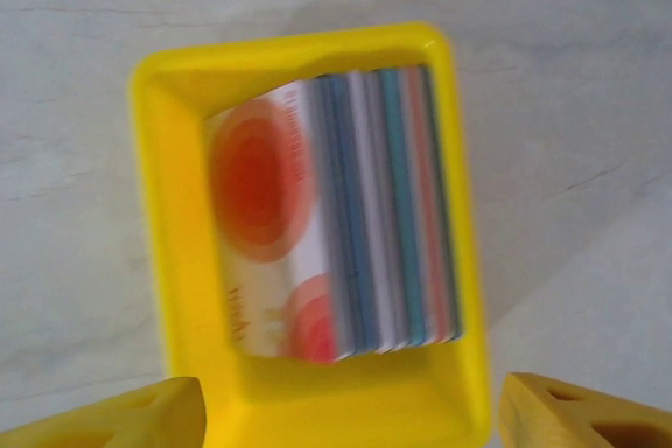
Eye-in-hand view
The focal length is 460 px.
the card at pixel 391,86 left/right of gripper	right
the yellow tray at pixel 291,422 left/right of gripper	left
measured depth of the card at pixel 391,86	0.136m
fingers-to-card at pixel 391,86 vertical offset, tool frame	up: 0.050m
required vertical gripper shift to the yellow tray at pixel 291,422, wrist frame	down: 0.059m
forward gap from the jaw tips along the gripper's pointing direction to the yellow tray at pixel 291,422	0.046m
